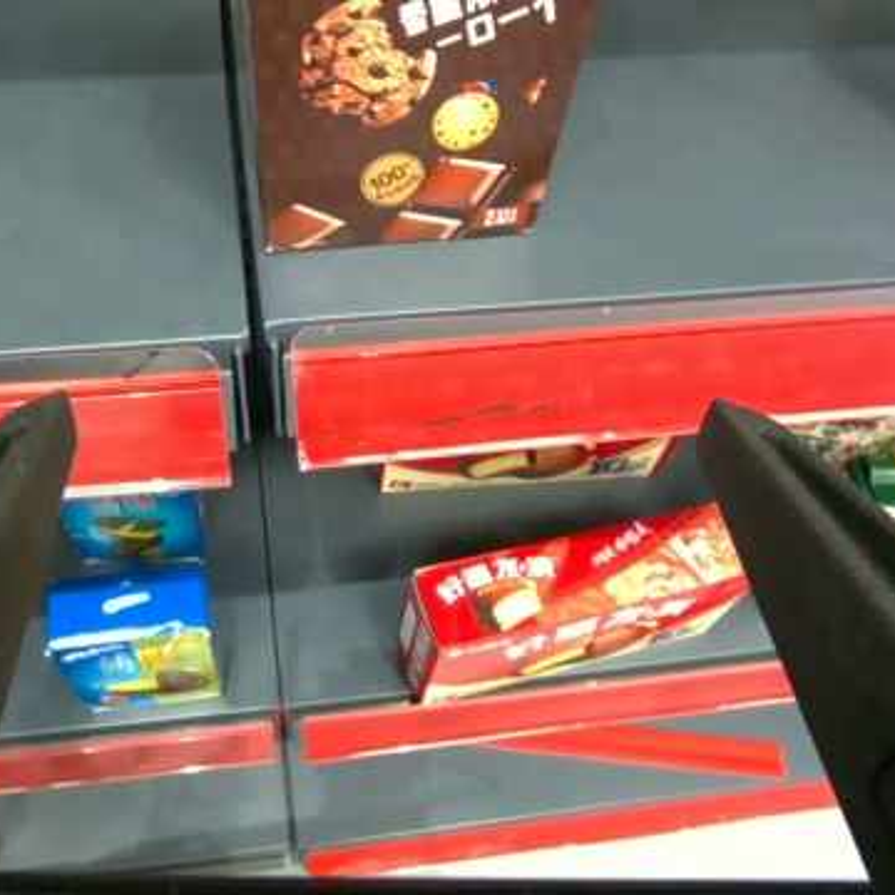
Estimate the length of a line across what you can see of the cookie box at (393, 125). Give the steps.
True size ≈ 9.8 cm
Endpoints: (257, 125), (563, 125)
Size in the image = 563 − 257 = 306 px
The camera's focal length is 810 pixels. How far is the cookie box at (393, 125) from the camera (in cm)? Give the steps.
Distance from the camera = focal length × true size ÷ size in the image = 810 × 9.8 ÷ 306 = 25.9 cm
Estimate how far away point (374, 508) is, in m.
0.711
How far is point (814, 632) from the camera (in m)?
0.096
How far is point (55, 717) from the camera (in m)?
0.600
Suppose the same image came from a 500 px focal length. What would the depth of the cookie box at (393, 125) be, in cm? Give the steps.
Distance from the camera = focal length × true size ÷ size in the image = 500 × 9.8 ÷ 306 = 16.0 cm
